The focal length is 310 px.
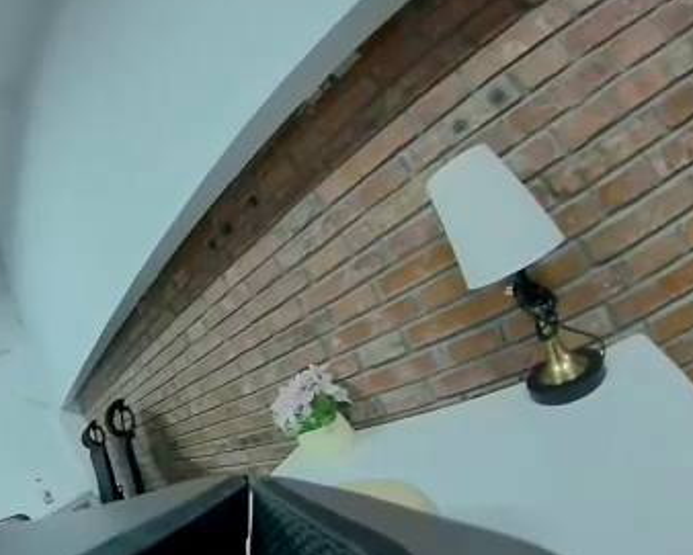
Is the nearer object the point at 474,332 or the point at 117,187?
the point at 474,332

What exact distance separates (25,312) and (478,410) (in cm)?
309.3

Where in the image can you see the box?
[404, 500]

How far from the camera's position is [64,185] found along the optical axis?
0.969 metres

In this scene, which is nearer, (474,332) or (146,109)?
(474,332)

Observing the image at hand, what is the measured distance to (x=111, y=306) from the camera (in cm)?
93.1

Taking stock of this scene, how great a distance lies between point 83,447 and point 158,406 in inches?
65.92

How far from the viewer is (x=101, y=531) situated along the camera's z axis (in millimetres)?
44

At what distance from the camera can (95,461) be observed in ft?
4.582

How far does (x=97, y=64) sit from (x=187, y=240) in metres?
0.725

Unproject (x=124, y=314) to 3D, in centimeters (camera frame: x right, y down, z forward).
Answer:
(-88.2, 12.8, 102.1)

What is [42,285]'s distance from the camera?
1317 millimetres

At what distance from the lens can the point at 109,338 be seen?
1157mm

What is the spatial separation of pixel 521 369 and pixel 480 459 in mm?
230

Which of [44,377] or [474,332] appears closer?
[474,332]

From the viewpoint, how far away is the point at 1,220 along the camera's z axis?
5.321ft

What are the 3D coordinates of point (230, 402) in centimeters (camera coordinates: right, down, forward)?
(-37.7, 42.4, 93.6)

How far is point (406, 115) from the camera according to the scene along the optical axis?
60.4 centimetres
